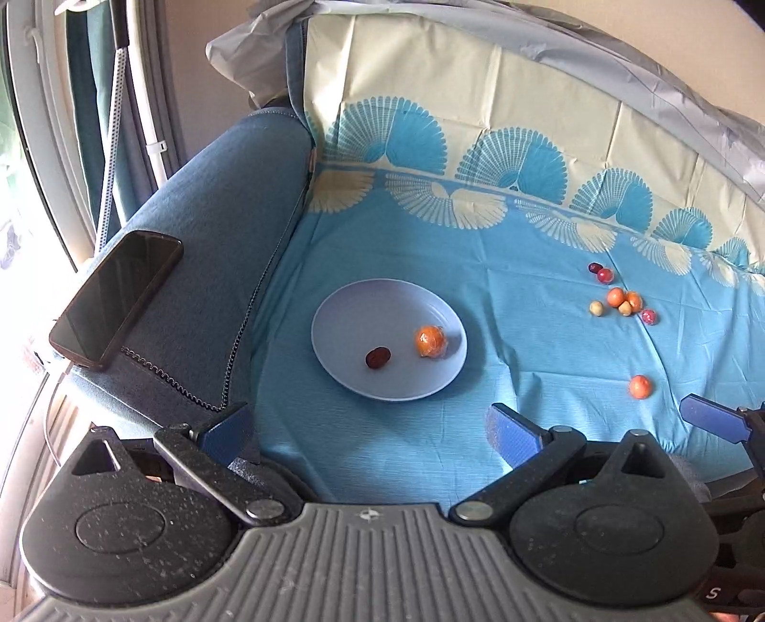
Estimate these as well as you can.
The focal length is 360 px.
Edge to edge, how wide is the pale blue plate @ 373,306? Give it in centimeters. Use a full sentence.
Width-wise, the pale blue plate @ 373,306 comes in at 19.6 centimeters.

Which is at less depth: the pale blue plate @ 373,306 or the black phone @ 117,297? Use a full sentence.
Checking the pale blue plate @ 373,306 against the black phone @ 117,297, the one with less depth is the black phone.

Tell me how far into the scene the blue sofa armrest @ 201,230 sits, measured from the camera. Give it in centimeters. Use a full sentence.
The distance from the camera to the blue sofa armrest @ 201,230 is 35.9 centimeters.

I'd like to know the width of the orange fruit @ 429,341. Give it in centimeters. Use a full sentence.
The true width of the orange fruit @ 429,341 is 4.0 centimeters.

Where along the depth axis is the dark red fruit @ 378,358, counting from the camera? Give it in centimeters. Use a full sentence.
Along the camera's viewing axis, the dark red fruit @ 378,358 is 42.3 centimeters out.

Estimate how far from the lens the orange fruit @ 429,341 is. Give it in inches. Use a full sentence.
The camera sees the orange fruit @ 429,341 at a depth of 16.9 inches.

